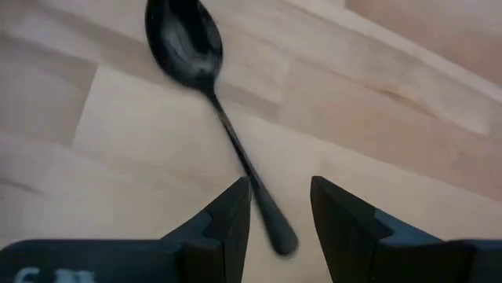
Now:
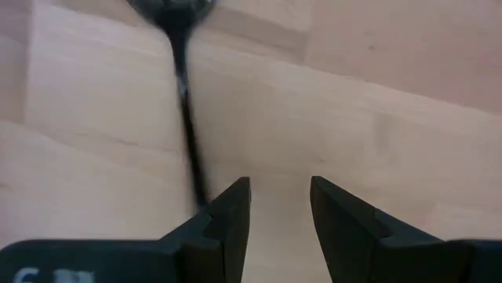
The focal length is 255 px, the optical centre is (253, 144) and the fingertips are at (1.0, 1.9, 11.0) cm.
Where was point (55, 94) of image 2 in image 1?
[100, 127]
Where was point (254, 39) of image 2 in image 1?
[245, 104]
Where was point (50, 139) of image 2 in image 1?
[88, 159]
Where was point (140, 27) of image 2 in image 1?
[174, 90]
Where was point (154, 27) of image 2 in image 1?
[189, 90]
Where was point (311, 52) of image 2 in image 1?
[282, 115]
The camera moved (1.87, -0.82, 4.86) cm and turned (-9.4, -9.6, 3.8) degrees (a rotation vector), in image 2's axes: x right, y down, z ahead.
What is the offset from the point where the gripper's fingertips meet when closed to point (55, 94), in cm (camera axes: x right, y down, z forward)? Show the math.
Match in image 1: (100, 127)
Lens distortion: small
Without the rotation = (100, 127) rotated by (9.4, 9.6, -3.8) degrees = (149, 96)
Shift in x = 149 - 55 = 94 px
Pixels from centre = 149 - 253 = -104 px
Depth = (focal length × move right - pixels from centre × move ahead) / shift = (255 × 1.87 - (-104) × 4.86) / 94 = (476.85 - (-505.44)) / 94 = 982.29 / 94 = 10.4 cm
Right of the camera = (x - centre x) × depth / focal length = (55 - 253) × 10.4 / 255 = -8.1 cm
Down from the camera = (y - centre y) × depth / focal length = (94 - 144) × 10.4 / 255 = -2.0 cm
Offset = (right, down, depth) - fingertips = (-8.1, -2.0, 10.4) - (1.0, 1.9, 11.0) = (-9.1, -3.9, -0.6) cm
Between the fingers? no
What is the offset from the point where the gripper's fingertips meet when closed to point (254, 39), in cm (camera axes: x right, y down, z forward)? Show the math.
Match in image 1: (245, 104)
Lens distortion: small
Without the rotation = (245, 104) rotated by (9.4, 9.6, -3.8) degrees = (284, 58)
Shift in x = 284 - 254 = 30 px
Pixels from centre = 284 - 253 = 31 px
Depth = (focal length × move right - pixels from centre × move ahead) / shift = (255 × 1.87 - 31 × 4.86) / 30 = (476.85 - 150.66) / 30 = 326.19 / 30 = 10.9 cm
Right of the camera = (x - centre x) × depth / focal length = (254 - 253) × 10.9 / 255 = 0.0 cm
Down from the camera = (y - centre y) × depth / focal length = (39 - 144) × 10.9 / 255 = -4.5 cm
Offset = (right, down, depth) - fingertips = (0.0, -4.5, 10.9) - (1.0, 1.9, 11.0) = (-1.0, -6.4, -0.1) cm
Between the fingers? no
